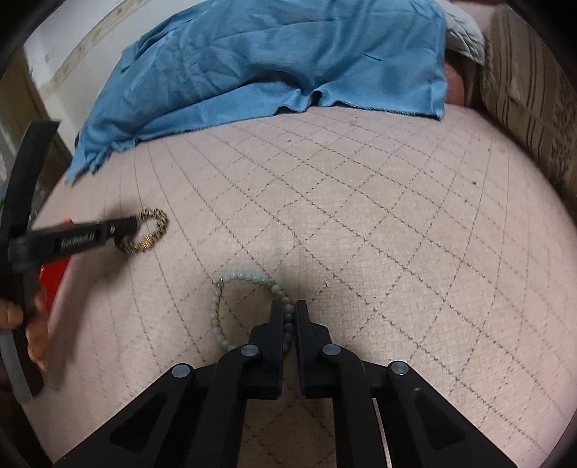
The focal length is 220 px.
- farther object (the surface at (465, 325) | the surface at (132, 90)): the surface at (132, 90)
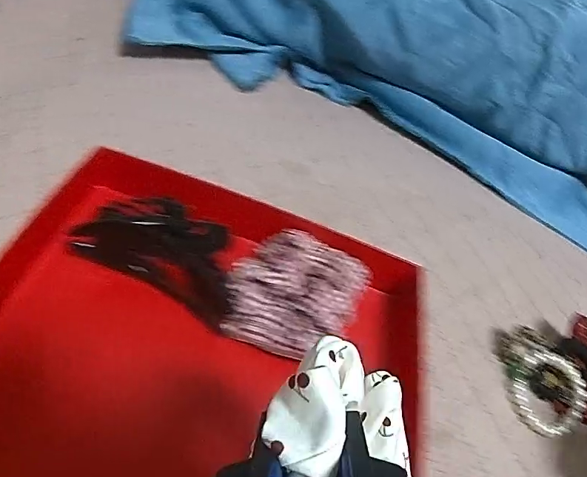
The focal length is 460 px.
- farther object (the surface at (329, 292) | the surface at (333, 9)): the surface at (333, 9)
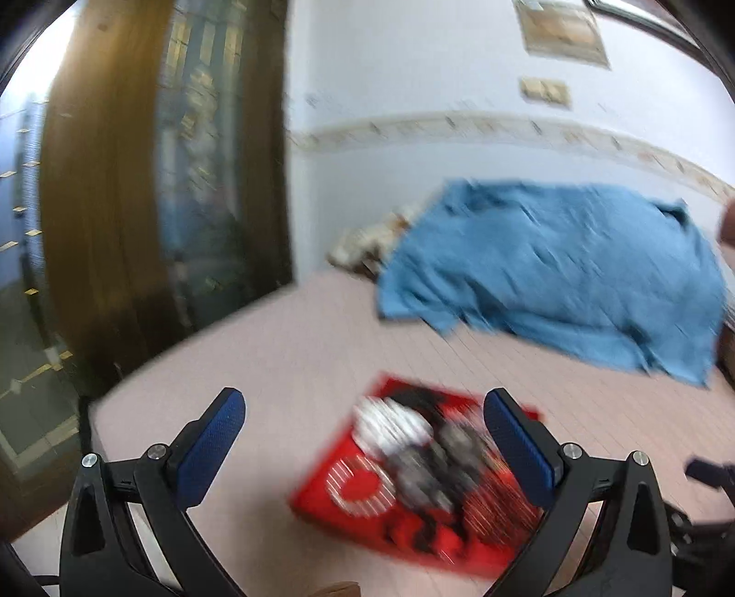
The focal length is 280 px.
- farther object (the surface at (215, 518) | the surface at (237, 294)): the surface at (237, 294)
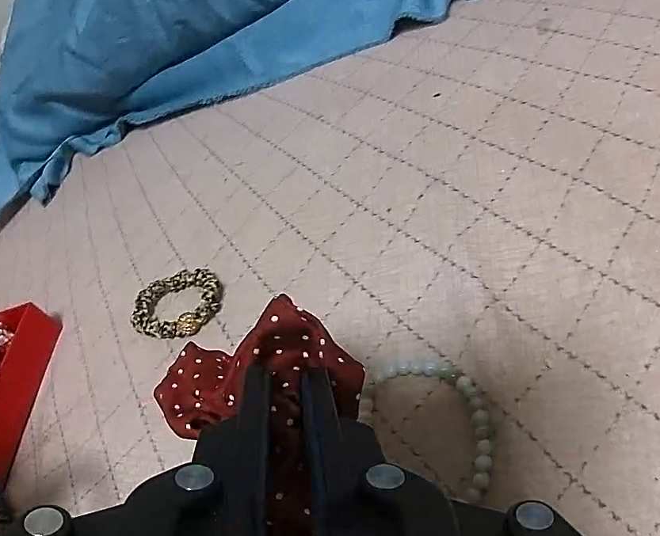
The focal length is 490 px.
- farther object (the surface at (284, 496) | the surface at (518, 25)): the surface at (518, 25)
